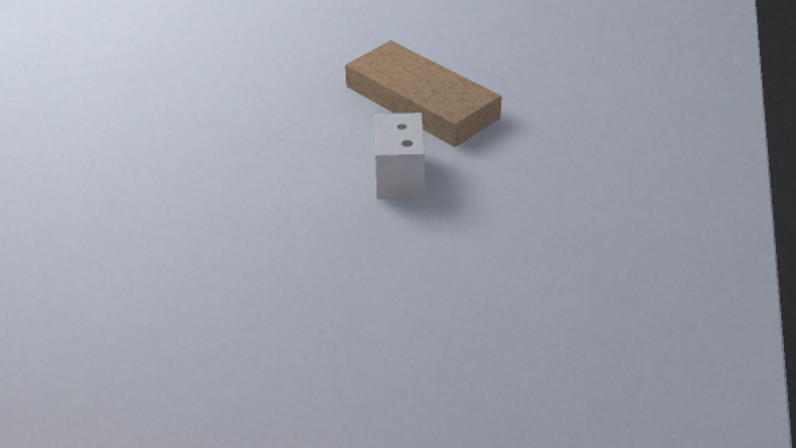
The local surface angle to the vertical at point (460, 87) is 90°.
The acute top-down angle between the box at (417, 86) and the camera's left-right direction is 45°.
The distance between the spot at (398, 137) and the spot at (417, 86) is 0.120 m.
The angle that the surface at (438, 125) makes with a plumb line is 1°.
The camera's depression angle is 41°.
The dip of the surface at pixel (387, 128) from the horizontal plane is 0°.
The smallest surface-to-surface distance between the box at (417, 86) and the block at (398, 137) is 0.031 m.
